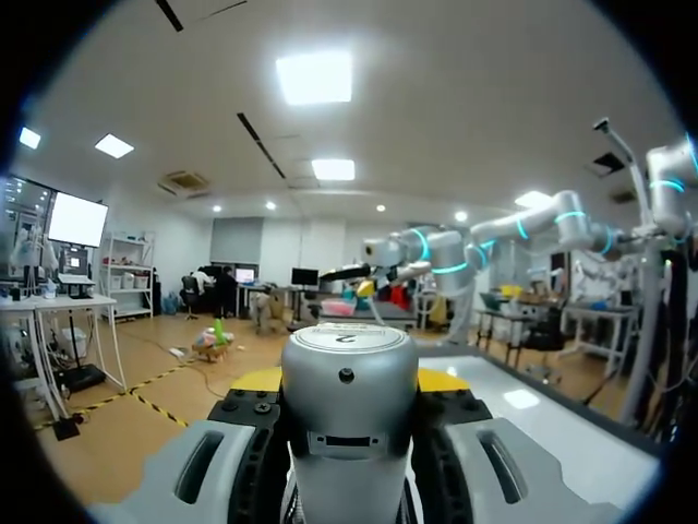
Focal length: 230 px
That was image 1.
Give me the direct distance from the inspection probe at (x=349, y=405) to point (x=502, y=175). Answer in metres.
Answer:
3.79 metres
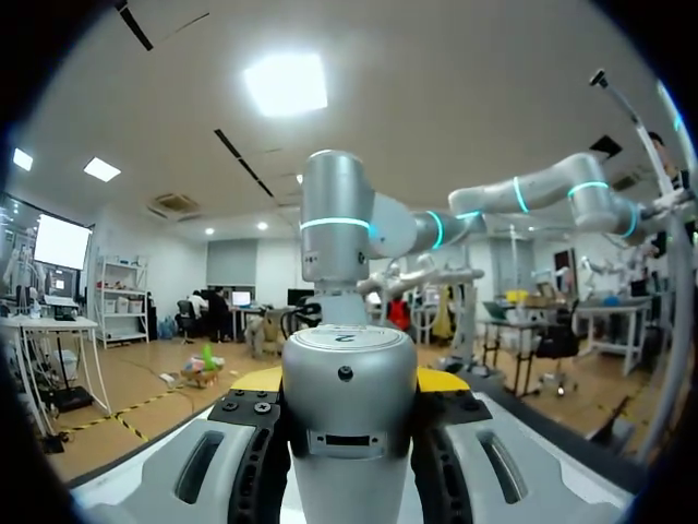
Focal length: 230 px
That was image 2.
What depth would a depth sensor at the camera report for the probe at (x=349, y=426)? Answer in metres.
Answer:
0.06 metres
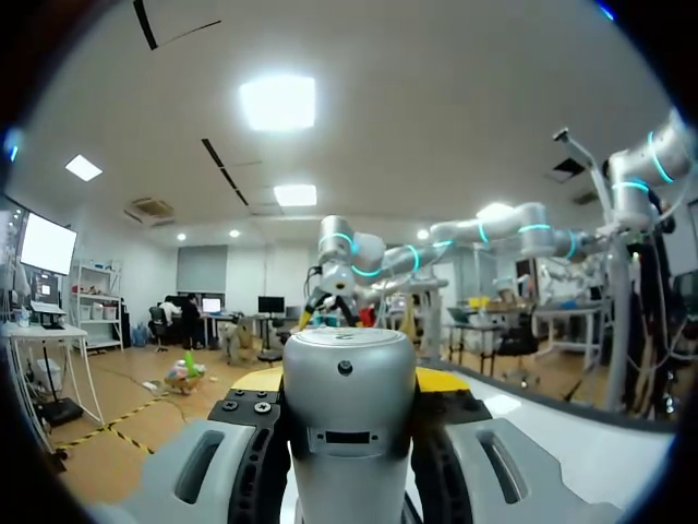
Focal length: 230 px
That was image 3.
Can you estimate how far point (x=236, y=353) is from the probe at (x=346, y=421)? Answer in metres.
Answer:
3.79 metres
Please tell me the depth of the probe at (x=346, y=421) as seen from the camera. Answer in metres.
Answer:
0.07 metres
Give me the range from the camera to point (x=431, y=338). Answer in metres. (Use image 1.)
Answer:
3.70 metres
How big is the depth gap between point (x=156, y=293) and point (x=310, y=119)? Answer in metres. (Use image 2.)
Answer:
1.61 metres
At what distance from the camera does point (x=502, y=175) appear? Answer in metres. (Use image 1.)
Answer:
2.75 metres
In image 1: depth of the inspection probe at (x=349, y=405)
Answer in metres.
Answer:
0.07 metres
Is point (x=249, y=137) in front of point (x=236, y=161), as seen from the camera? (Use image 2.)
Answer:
yes
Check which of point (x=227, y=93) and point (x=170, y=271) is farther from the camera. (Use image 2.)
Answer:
point (x=170, y=271)
